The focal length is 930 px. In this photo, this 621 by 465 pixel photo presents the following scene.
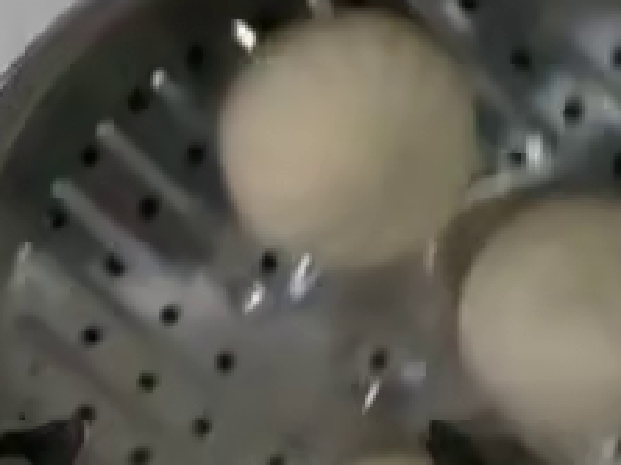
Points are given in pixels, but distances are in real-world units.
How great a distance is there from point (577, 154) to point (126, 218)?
14.7cm

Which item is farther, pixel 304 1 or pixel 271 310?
pixel 271 310

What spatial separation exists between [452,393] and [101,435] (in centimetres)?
12.2

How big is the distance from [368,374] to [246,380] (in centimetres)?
4.2

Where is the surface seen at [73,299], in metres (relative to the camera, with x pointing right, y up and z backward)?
(-0.078, -0.022, -0.296)

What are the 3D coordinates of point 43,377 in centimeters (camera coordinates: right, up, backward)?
(-9.0, -4.8, -30.1)

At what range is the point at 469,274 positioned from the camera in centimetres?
31.4

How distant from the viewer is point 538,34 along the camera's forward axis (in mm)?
297

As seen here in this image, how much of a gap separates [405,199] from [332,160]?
26mm

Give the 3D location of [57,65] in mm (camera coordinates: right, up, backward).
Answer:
(-60, 39, -212)

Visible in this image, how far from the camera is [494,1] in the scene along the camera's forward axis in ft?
0.960

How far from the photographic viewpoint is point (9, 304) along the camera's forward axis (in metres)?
0.293

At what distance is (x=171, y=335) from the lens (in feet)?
0.999

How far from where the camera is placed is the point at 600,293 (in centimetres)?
28.3

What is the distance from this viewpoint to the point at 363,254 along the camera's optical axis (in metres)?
0.279

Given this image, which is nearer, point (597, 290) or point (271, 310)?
point (597, 290)

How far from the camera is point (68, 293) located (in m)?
0.296

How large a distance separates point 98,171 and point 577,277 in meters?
0.150

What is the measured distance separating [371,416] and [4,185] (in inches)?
5.78

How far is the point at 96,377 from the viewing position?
0.304m
